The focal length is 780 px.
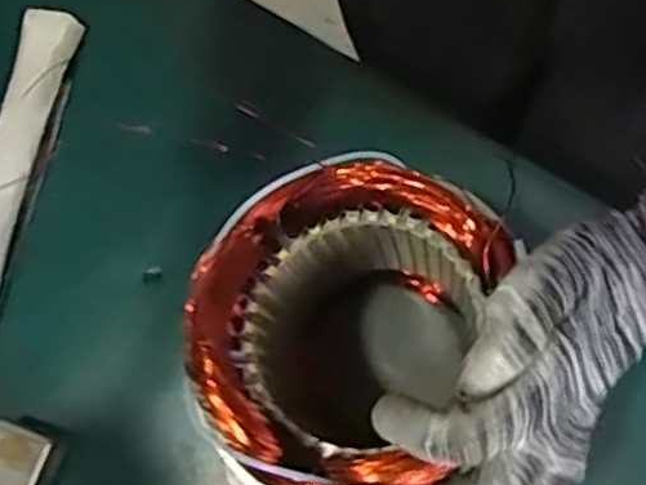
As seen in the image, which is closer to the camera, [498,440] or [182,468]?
[498,440]

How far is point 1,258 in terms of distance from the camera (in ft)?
1.70

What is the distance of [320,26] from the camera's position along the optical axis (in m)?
1.32

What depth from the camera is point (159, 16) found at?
55.2cm

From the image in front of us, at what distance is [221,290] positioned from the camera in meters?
0.33

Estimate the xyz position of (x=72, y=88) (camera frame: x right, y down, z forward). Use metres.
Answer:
(-0.162, -0.103, 0.542)

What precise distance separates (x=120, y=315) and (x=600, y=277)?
0.32 metres

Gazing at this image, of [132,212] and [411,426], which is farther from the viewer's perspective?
[132,212]

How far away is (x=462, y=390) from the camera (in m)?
0.29

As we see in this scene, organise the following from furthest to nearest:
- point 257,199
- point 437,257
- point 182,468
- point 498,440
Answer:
point 182,468, point 437,257, point 257,199, point 498,440

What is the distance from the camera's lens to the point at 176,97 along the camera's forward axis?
0.54 m

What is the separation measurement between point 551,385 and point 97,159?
1.172 ft

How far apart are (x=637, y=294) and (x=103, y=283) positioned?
338 mm

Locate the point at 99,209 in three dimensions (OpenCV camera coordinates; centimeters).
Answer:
(-14.1, -2.2, 53.3)

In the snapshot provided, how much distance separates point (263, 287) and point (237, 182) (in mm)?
173

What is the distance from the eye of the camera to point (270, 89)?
1.711 feet

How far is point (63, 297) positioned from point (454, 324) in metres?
0.24

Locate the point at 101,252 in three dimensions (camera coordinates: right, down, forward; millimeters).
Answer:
(-137, 5, 522)

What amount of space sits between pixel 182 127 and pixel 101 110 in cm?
5.5

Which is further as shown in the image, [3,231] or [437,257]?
[3,231]

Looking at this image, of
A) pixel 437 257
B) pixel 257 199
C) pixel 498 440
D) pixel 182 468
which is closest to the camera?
pixel 498 440

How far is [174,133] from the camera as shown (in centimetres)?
53.5

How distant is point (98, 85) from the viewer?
1.784 ft
